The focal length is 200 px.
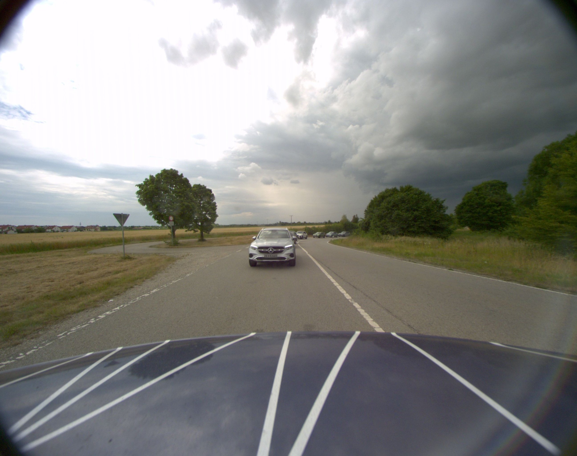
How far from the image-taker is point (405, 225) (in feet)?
77.7

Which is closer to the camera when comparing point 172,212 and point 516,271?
point 516,271

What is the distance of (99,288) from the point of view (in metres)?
5.96

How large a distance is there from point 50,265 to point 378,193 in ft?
130

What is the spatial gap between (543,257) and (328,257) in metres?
9.73

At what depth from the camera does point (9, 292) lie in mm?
6214

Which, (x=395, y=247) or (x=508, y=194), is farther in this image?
(x=508, y=194)

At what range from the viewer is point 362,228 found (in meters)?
33.6

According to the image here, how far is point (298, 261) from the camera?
10350 millimetres

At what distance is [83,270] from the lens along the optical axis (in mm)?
9398

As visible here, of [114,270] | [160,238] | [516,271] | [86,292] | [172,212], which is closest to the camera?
[86,292]

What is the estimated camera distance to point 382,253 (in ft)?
48.8

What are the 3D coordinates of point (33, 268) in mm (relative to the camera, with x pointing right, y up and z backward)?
(-13050, -1964, -10328)

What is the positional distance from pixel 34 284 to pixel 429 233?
30884mm

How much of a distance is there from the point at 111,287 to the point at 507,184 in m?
55.9

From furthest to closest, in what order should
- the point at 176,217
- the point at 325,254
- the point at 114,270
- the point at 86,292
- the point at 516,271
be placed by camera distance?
1. the point at 176,217
2. the point at 325,254
3. the point at 114,270
4. the point at 516,271
5. the point at 86,292

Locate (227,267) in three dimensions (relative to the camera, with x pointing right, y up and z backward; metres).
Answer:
(-2.75, -1.64, -8.98)

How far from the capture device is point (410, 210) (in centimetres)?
2388

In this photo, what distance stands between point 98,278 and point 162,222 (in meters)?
16.0

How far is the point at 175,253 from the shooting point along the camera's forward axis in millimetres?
15475

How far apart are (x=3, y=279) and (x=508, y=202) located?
184 ft

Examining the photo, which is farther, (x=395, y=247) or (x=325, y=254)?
(x=395, y=247)

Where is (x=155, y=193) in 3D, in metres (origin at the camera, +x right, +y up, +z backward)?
(-13.26, 3.60, -19.97)
